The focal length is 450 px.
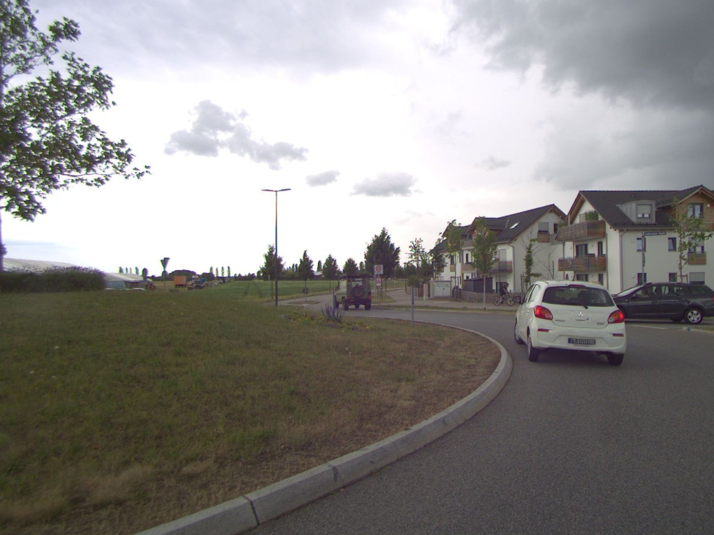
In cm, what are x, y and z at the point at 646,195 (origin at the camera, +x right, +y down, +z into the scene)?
(2711, -654, 3993)

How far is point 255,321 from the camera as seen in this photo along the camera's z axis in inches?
321

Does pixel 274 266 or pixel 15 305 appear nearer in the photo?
pixel 15 305

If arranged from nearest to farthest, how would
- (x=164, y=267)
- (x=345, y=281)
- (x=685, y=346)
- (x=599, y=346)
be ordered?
(x=599, y=346), (x=685, y=346), (x=345, y=281), (x=164, y=267)

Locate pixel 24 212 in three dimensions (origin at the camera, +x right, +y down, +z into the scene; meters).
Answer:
(-7.26, -1.16, 10.37)

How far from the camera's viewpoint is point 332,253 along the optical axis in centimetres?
7624

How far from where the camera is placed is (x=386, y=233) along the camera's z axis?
44.1m

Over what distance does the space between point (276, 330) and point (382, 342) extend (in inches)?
73.9

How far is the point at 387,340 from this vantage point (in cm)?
811

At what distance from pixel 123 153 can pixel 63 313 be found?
5854 mm

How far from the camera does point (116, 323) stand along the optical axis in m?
6.68

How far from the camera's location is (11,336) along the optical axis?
5.69 meters

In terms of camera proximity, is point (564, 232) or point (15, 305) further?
point (564, 232)

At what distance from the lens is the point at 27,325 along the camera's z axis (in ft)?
20.2

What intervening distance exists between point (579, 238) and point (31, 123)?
1703 inches

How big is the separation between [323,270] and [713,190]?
2151 inches

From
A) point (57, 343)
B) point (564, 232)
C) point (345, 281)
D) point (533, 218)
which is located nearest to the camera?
point (57, 343)

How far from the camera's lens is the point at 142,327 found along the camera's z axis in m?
6.78

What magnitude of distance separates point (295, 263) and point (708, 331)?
181ft

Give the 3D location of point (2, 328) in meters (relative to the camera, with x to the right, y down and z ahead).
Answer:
(-4.46, 0.74, 5.98)

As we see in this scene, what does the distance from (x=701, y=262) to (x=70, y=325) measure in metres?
44.9

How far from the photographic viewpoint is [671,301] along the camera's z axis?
15959mm

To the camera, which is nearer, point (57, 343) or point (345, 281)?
point (57, 343)
